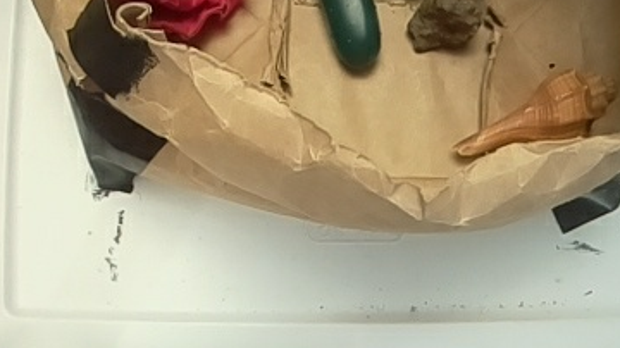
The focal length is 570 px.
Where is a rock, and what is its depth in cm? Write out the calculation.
Position in the image: (446, 21)
Endpoints: (412, 17), (483, 17)
Size in pixels = 483 − 412 = 71 px
Physical size ≈ 3.4 cm
Distance from the camera = focal length × physical size / size in pixels = 570 × 3.4 / 71 = 27.3 cm
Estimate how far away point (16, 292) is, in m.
0.29
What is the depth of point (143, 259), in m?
0.29
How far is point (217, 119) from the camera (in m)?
0.17
